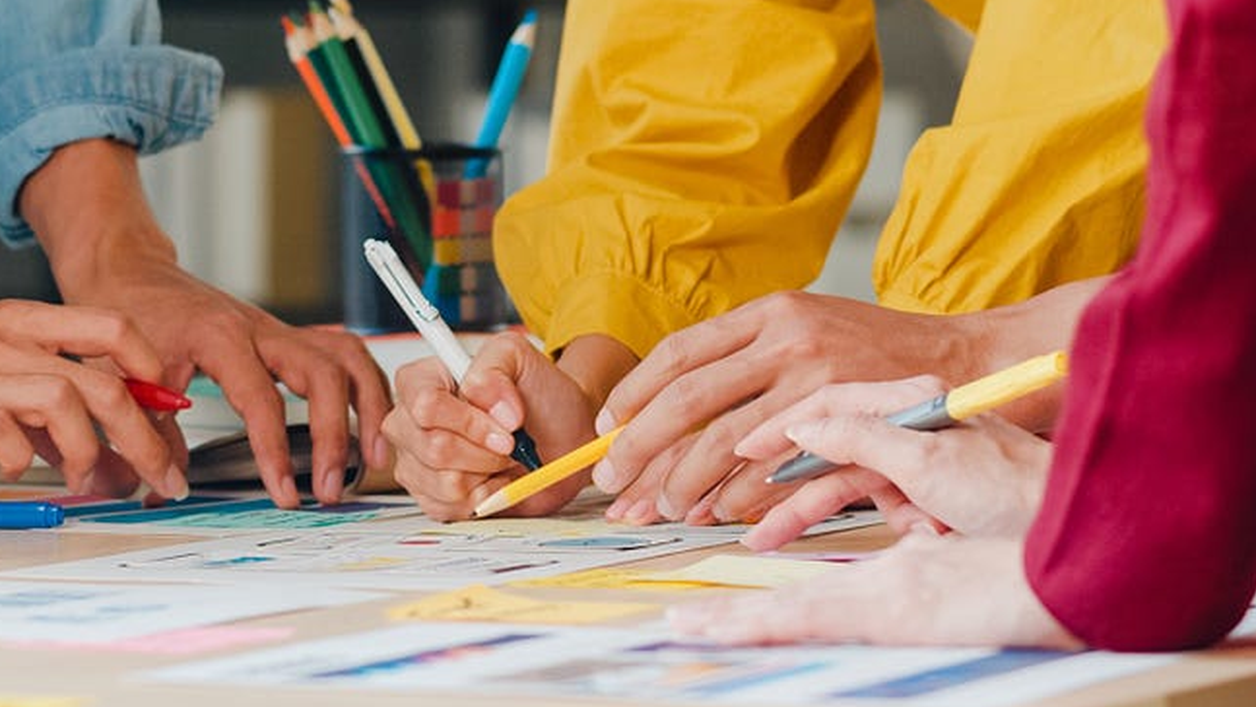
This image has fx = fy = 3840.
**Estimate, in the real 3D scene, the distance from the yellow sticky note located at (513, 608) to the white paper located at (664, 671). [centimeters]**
11.5

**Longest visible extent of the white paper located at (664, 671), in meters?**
0.286

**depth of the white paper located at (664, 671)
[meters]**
1.097

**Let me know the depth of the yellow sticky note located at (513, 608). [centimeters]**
120.6

